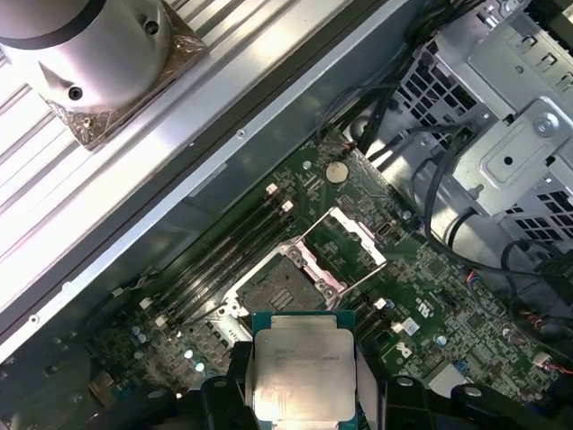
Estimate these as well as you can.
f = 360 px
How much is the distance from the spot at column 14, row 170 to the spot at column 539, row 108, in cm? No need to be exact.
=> They're about 46cm apart.
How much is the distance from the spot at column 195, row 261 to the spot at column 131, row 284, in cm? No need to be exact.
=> They're about 6cm apart.
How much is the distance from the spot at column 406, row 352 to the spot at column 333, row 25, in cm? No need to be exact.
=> They're about 27cm apart.
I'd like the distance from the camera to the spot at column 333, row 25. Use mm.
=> 183mm.
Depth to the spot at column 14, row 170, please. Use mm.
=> 357mm or so.
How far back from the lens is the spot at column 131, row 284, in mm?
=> About 294mm.
